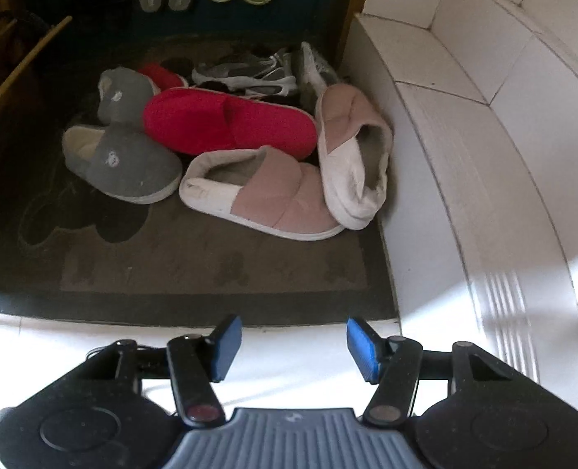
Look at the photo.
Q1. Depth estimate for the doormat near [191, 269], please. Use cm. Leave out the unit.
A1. 42.2

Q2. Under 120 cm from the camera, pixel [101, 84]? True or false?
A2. True.

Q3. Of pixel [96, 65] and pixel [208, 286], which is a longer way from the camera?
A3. pixel [96, 65]

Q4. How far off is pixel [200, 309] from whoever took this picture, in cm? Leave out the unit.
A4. 39.8

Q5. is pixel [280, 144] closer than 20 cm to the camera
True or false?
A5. False.

